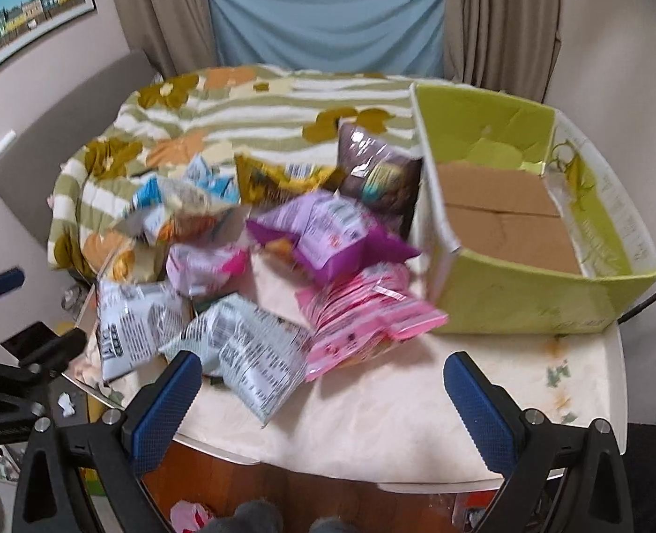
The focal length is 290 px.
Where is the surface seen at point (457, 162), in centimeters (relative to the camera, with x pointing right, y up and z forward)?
(19.8, 16.0, 38.9)

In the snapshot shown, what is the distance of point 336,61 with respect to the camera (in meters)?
1.266

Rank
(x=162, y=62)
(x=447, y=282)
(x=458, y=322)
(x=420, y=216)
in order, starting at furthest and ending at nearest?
(x=162, y=62) → (x=420, y=216) → (x=458, y=322) → (x=447, y=282)

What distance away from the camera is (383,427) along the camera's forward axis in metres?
0.210

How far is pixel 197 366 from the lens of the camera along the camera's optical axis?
0.331 feet

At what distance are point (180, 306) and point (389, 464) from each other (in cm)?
24.8

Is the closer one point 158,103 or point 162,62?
point 158,103

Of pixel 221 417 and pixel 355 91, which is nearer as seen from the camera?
pixel 221 417

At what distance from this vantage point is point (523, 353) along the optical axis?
0.752 feet

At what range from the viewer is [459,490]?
167 millimetres

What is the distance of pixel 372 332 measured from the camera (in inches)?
7.92

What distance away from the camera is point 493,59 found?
954mm

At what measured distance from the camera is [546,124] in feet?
1.006

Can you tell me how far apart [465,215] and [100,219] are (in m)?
0.960

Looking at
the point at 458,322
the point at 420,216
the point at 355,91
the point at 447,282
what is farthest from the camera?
the point at 355,91

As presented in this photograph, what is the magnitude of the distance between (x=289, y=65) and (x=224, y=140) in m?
0.861

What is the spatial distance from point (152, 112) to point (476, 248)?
49.38 inches

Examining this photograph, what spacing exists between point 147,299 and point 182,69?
1.559 m

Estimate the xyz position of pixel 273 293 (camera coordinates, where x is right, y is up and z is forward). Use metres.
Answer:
(-0.057, -0.028, 0.299)

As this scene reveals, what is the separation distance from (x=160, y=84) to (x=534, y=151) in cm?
144.3

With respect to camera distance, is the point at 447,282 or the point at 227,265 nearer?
the point at 447,282

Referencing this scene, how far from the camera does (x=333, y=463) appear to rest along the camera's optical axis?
0.195 meters

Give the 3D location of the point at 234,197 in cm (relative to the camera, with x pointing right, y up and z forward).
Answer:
(-11.8, 8.8, 34.6)
